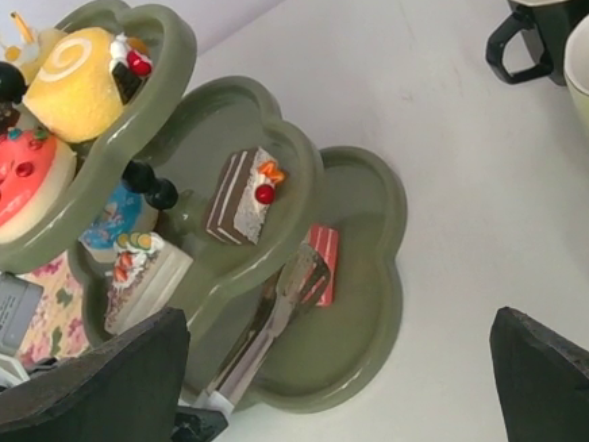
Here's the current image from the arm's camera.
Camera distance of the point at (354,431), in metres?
I'd say 0.436 m.

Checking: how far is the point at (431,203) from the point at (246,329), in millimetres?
The distance is about 188 mm.

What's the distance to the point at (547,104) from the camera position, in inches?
Roughly 18.6 in from the viewpoint.

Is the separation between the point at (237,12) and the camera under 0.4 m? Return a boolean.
False

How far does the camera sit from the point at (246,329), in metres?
Approximately 0.450 m.

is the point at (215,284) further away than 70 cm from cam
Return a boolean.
False

